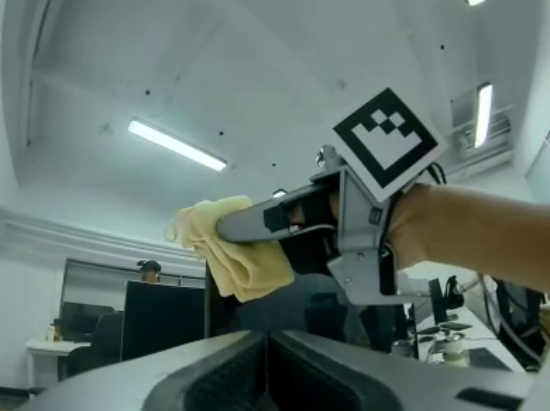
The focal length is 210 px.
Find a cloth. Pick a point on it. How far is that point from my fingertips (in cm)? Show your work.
Where the fingertips would meet: pixel (275, 319), depth ≈ 11.0 cm
Cloth: pixel (248, 270), depth ≈ 19.3 cm
Ahead = object depth − fingertip depth = 19.3 − 11.0 = 8.3 cm
Right of the fingertips ≈ -1.9 cm
Down from the fingertips ≈ -0.8 cm
Straight-line distance = √(ahead² + right² + down²) = √(8.3² + (-1.9)² + (-0.8)²) = 8.6 cm
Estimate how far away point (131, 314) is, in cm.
32.9
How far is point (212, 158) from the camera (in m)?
2.455
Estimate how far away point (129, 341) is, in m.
0.310
